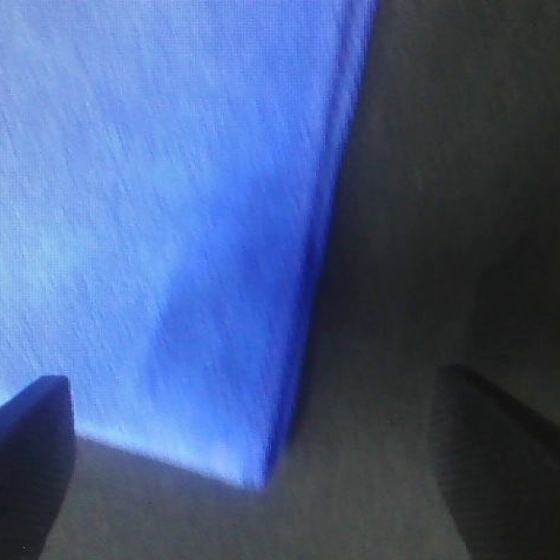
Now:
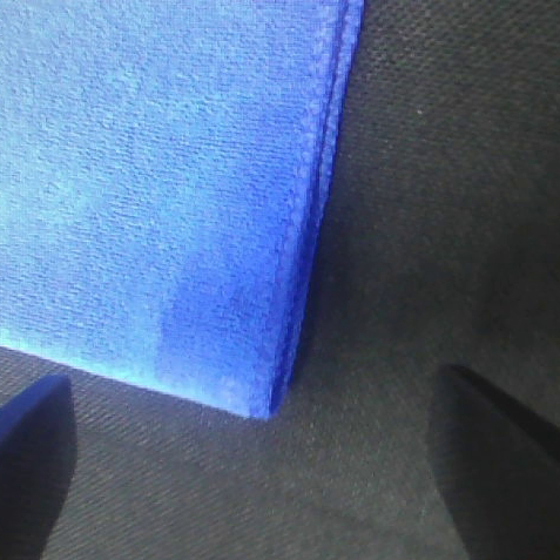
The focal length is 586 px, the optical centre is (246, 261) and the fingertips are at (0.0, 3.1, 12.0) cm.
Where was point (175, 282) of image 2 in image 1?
[165, 344]
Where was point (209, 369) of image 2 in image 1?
[201, 431]
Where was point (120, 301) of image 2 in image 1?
[108, 363]
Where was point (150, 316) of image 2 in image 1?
[139, 379]
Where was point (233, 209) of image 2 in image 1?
[220, 265]
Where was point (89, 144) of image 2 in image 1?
[74, 205]
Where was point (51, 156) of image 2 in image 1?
[34, 215]
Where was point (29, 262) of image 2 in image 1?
[14, 320]
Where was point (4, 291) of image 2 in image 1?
out of view
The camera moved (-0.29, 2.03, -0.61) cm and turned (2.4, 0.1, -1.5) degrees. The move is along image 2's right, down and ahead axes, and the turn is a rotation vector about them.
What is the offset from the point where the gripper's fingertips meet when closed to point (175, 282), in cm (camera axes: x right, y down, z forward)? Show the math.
In image 1: (165, 344)
Lens distortion: small
With the camera's turn undone = (165, 344) rotated by (-2.4, -0.1, 1.5) degrees = (161, 367)
Disparity in y = 367 - 282 = 85 px
Pixels from centre = 367 - 261 = 106 px
Depth = (focal length * move down - pixels from centre * move ahead) / disparity = (586 * 2.03 - 106 * (-0.61)) / 85 = (1189.58 - (-64.66)) / 85 = 1254.24 / 85 = 14.8 cm
Right of the camera = (x - centre x) * depth / focal length = (175 - 246) * 14.8 / 586 = -1.8 cm
Down from the camera = (y - centre y) * depth / focal length = (282 - 261) * 14.8 / 586 = 0.5 cm
From the fingertips = (right, down, depth) - fingertips = (-1.8, 0.5, 14.8) - (0.0, 3.1, 12.0) = (-1.8, -2.6, 2.8) cm
Would closing now pinch that exact spot? no
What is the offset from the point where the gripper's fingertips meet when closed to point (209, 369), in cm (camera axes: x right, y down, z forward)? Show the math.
In image 1: (201, 431)
Lens distortion: small
With the camera's turn undone = (201, 431) rotated by (-2.4, -0.1, 1.5) degrees = (195, 457)
Disparity in y = 457 - 369 = 88 px
Pixels from centre = 457 - 261 = 196 px
Depth = (focal length * move down - pixels from centre * move ahead) / disparity = (586 * 2.03 - 196 * (-0.61)) / 88 = (1189.58 - (-119.56)) / 88 = 1309.14 / 88 = 14.9 cm
Right of the camera = (x - centre x) * depth / focal length = (209 - 246) * 14.9 / 586 = -0.9 cm
Down from the camera = (y - centre y) * depth / focal length = (369 - 261) * 14.9 / 586 = 2.7 cm
From the fingertips = (right, down, depth) - fingertips = (-0.9, 2.7, 14.9) - (0.0, 3.1, 12.0) = (-0.9, -0.4, 2.9) cm
Would closing now pinch that exact spot? no
